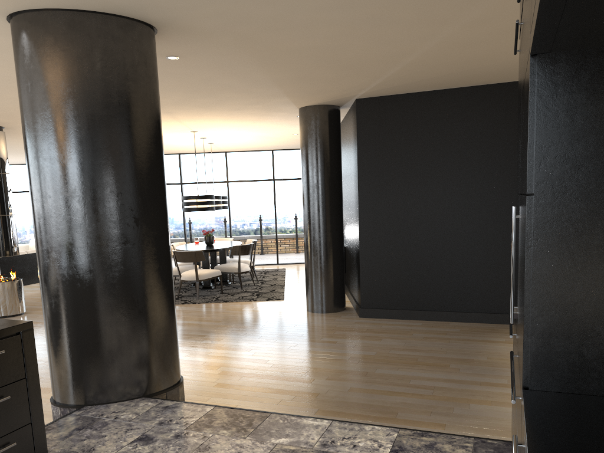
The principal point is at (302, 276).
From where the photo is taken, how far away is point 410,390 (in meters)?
4.15

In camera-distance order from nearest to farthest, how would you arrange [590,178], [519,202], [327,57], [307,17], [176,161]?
[590,178] → [519,202] → [307,17] → [327,57] → [176,161]

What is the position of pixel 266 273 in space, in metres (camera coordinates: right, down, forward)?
(-0.74, -0.05, 11.03)

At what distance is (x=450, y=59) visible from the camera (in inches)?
185

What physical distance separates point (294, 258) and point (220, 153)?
3.02 meters

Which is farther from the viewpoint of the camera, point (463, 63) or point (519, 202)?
point (463, 63)

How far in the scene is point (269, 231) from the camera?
1258cm

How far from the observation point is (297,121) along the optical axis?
8.06 meters

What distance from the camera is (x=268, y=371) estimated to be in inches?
187

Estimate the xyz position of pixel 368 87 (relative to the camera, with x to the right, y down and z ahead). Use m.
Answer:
(0.74, -2.09, 5.76)

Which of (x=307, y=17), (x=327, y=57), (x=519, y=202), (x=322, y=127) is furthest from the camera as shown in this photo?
(x=322, y=127)

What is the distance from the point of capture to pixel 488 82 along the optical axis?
572 centimetres

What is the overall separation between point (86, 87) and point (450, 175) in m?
4.20

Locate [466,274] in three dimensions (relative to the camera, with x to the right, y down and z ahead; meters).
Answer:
(1.96, -0.02, 6.20)

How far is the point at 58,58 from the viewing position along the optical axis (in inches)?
126

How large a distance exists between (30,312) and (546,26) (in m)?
8.42

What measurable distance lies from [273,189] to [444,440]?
33.4 feet

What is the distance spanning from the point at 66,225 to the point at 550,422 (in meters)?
3.08

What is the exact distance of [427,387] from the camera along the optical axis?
4.19m

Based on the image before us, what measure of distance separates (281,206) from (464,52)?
8.22m

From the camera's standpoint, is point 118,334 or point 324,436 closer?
point 324,436

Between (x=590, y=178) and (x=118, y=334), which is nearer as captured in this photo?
(x=590, y=178)

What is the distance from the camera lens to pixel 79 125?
326 cm
